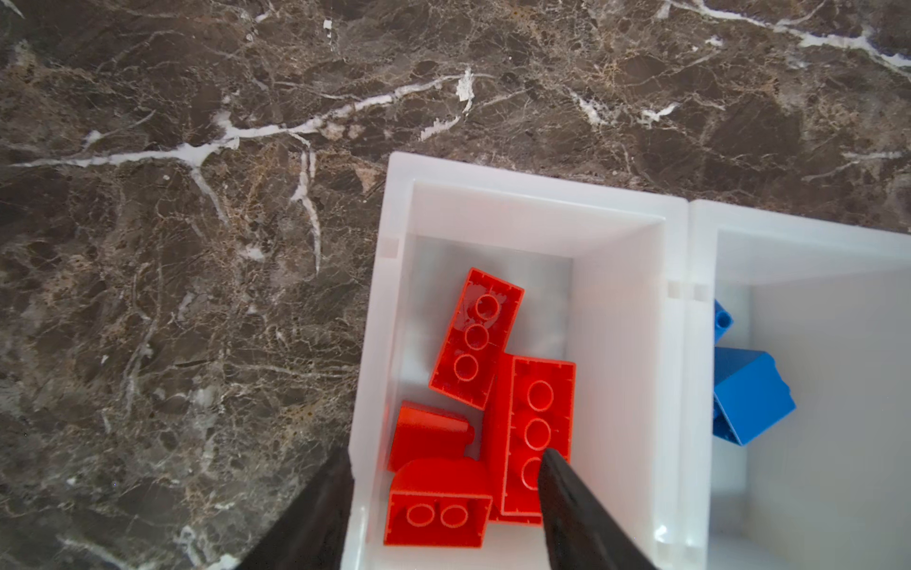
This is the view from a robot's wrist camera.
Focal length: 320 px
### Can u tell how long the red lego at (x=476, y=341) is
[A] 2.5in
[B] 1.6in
[A]

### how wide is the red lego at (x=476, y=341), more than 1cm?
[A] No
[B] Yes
[B]

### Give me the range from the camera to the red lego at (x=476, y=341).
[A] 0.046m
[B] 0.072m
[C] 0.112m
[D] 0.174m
[D]

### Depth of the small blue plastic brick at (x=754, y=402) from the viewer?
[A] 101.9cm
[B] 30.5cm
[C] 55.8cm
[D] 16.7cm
[D]

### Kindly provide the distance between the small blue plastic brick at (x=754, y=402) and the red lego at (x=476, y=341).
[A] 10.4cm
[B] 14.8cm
[B]

